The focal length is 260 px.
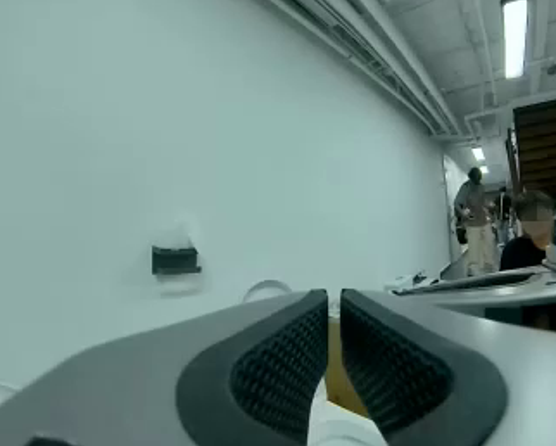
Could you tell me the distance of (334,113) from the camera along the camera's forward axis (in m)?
1.78

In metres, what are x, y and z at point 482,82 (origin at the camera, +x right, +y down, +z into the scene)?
(2.610, -1.718, 2.360)

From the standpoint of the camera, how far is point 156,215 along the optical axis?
3.215 feet

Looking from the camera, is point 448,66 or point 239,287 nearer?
point 239,287

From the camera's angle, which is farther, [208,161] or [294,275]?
[294,275]

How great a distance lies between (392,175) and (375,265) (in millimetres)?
981

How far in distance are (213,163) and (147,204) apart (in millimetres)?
332

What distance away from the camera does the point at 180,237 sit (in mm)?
1046

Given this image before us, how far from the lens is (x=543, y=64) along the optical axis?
156.1 cm

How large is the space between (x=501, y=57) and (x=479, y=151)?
9.493 ft

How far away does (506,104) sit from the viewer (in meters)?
2.56

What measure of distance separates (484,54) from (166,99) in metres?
3.10

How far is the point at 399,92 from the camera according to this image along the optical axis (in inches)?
93.48

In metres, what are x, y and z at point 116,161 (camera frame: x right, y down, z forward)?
(-0.579, -0.191, 0.870)

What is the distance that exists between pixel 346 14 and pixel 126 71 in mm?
1405

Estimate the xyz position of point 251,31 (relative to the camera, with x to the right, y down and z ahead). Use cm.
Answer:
(-19.4, -105.2, 122.8)

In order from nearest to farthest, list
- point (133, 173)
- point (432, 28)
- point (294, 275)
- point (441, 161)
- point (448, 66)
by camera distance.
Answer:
point (133, 173)
point (294, 275)
point (432, 28)
point (448, 66)
point (441, 161)

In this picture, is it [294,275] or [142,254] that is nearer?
[142,254]

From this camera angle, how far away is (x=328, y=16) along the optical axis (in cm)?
148.6

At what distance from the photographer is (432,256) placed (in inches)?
130.59

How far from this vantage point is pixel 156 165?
3.175 ft

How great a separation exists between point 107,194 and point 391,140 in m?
2.54

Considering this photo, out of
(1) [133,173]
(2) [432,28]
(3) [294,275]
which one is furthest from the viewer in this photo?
(2) [432,28]
